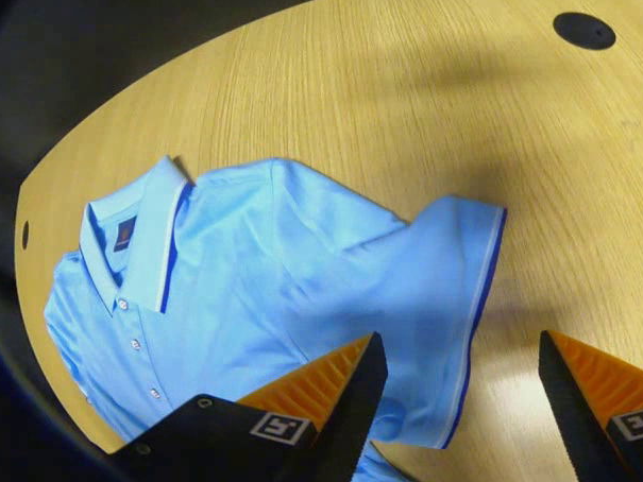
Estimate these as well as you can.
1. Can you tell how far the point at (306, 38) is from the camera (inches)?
About 9.4 inches.
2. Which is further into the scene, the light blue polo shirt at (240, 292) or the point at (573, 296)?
Probably the light blue polo shirt at (240, 292).
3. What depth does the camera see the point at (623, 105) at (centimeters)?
That's 13.4 centimeters.
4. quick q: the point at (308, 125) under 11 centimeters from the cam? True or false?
False.
